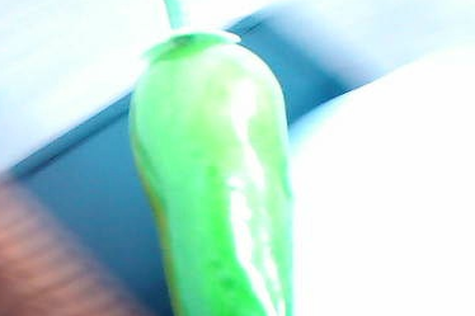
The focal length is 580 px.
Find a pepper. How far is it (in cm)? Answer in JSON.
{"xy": [216, 251], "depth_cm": 9.8}
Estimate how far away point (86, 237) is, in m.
0.35
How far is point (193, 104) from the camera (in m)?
0.10
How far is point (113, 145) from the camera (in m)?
0.38
